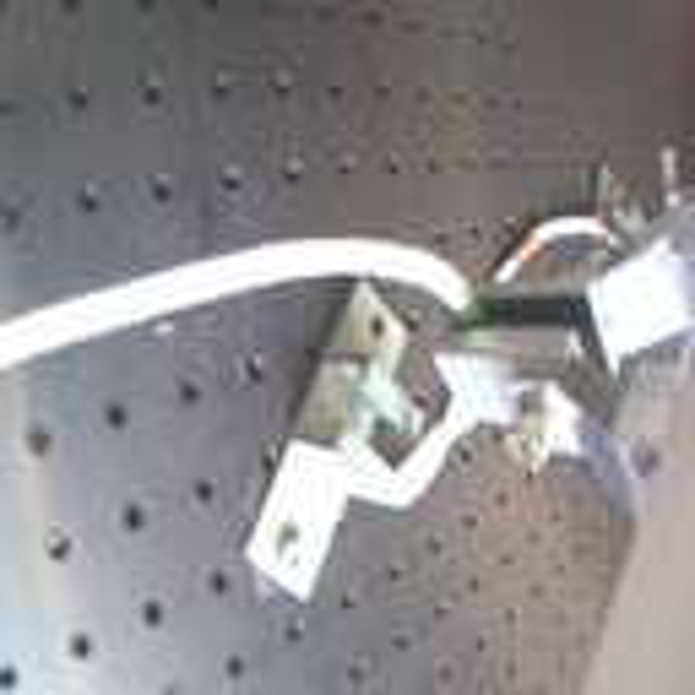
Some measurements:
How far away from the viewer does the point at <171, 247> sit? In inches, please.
6.9 in
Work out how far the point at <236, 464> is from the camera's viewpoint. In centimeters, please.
18.9 cm
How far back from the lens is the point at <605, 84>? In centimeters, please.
35.5 cm
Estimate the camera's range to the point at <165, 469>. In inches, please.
6.8 in
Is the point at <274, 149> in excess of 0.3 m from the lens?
no
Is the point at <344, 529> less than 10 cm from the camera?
no
